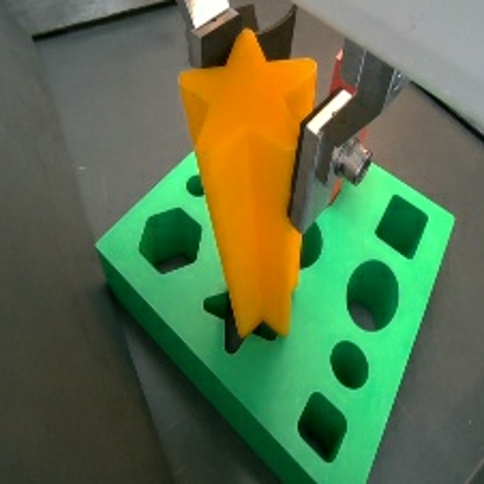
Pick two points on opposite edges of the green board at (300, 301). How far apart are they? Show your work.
Actual size ≈ 23.8 cm
Edges: (203, 390), (419, 195)
Size in pixels = sqrt((419 - 203)^2 + (390 - 195)^2) = 291 px
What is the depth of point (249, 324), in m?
0.199
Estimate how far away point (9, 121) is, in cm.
33.1
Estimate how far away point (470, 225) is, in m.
0.377
